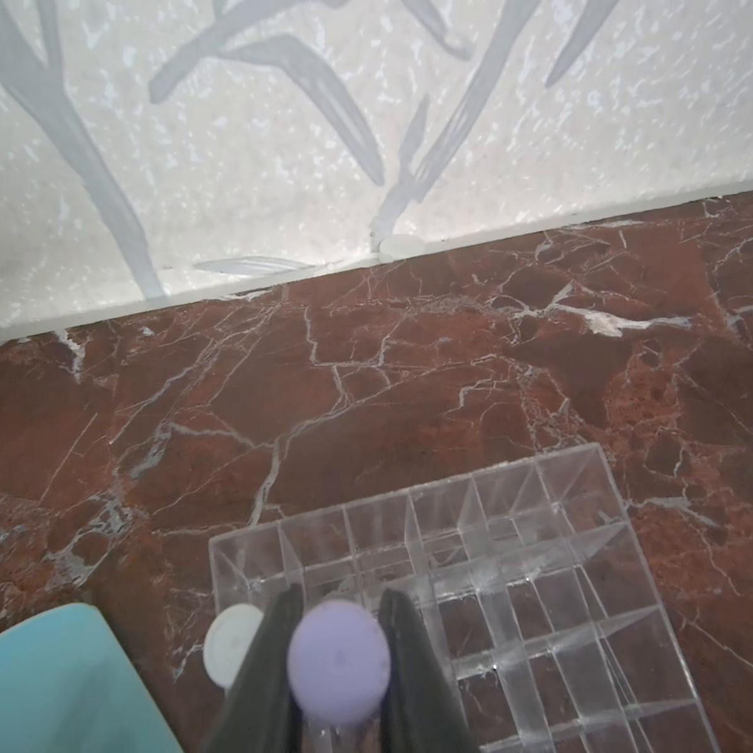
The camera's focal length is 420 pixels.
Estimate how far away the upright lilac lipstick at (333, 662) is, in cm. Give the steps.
Physical span ≈ 1.7 cm
Opposite edges: (288, 651), (390, 677)
Span in the image = √((390 - 288)² + (677 - 651)²) = 105 px
Distance = focal length × physical span / span in the image = 420 × 1.7 / 105 = 6.8 cm
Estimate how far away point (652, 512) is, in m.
0.210
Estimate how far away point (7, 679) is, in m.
0.189
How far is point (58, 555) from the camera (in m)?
0.227
